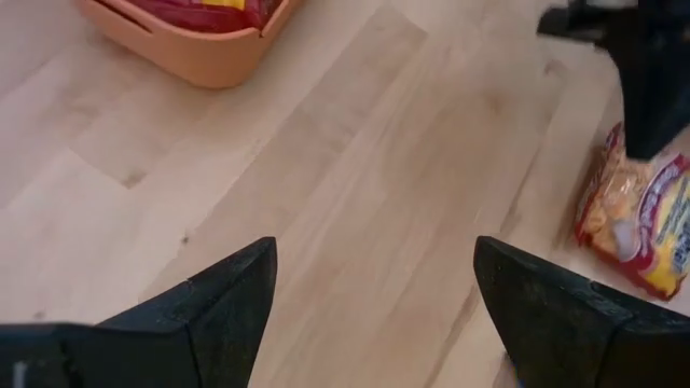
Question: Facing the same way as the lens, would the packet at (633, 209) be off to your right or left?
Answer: right

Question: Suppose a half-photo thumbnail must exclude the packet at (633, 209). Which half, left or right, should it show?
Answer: left

